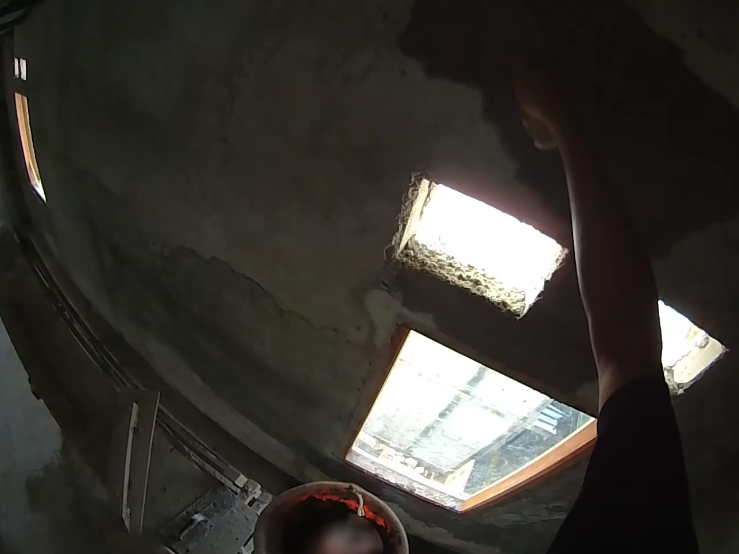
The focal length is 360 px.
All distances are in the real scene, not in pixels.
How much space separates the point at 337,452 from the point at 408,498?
0.45 m

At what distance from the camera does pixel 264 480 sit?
7.898 feet

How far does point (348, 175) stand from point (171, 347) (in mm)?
1758

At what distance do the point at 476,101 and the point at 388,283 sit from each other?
1.543 feet

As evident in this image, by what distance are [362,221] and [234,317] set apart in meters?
0.76

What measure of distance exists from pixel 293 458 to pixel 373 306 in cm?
162.6

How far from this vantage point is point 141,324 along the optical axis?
6.616ft

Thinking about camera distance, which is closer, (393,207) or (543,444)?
(393,207)

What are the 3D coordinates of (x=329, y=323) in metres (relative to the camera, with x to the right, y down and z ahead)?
(-0.119, 0.137, 1.038)

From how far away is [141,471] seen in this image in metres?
0.83

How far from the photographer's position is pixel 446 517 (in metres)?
1.56

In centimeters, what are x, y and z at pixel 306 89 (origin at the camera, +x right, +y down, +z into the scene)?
(-12.9, -37.6, 63.4)

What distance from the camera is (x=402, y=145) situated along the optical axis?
24.80 inches

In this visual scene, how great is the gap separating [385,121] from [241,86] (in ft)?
1.21

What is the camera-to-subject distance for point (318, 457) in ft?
5.85

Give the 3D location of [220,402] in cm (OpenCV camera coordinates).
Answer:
(-93.0, 77.4, 196.3)

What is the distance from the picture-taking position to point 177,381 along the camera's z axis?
7.398ft

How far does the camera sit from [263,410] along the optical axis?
5.573ft

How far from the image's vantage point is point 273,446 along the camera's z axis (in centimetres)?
204.3
